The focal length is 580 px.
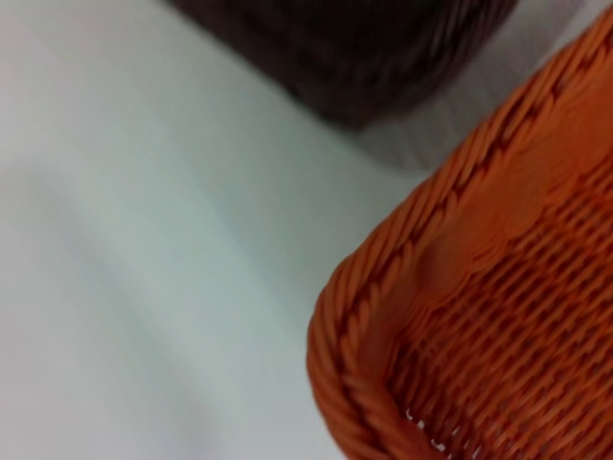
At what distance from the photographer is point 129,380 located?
265 millimetres

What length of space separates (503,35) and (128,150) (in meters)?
0.199

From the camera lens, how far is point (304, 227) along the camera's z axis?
0.918 ft

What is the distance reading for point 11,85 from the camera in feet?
0.940

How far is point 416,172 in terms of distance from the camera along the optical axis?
287 mm

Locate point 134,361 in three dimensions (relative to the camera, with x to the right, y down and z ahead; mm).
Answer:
(-81, 59, 266)

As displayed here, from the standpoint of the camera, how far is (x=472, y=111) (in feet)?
0.965

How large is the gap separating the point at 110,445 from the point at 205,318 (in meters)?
0.068

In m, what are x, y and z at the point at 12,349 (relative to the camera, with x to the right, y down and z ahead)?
(-0.136, 0.053, 0.266)

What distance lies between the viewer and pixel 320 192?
283mm

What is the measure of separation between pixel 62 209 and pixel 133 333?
0.068 metres

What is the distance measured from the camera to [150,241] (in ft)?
0.906

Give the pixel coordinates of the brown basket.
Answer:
(354, 49)

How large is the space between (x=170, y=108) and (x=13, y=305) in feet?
0.384

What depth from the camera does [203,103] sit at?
0.288 meters
